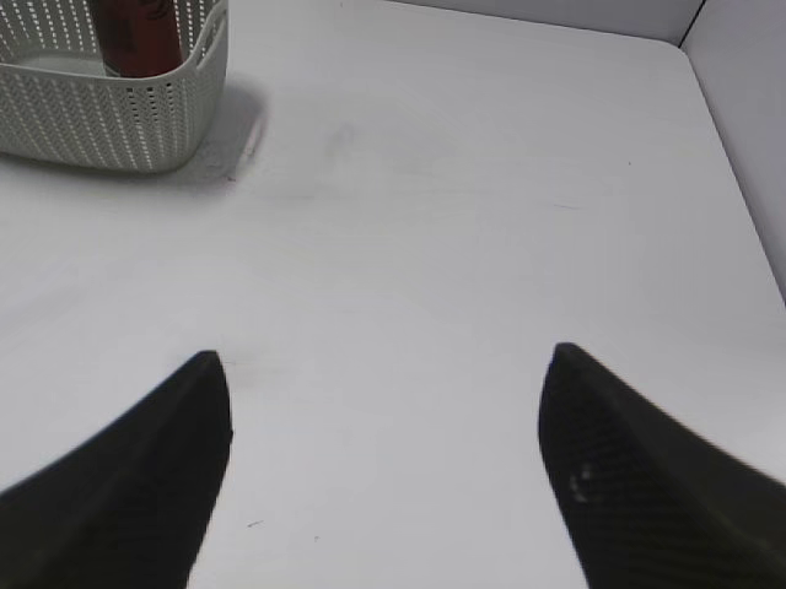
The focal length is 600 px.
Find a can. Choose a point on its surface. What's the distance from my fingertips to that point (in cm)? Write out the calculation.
Where the fingertips would meet: at (389, 398), depth ≈ 12.1 cm
Can: at (139, 34), depth ≈ 39.7 cm
Ahead = object depth − fingertip depth = 39.7 − 12.1 = 27.6 cm
Right of the fingertips ≈ -16.6 cm
Down from the fingertips ≈ -18.1 cm
Total distance = √(ahead² + right² + down²) = √(27.6² + (-16.6)² + (-18.1)²) = 36.9 cm
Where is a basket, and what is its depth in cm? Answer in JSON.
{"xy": [116, 115], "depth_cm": 38.8}
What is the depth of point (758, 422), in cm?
35.6
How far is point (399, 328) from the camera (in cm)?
37.9
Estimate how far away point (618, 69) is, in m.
0.586
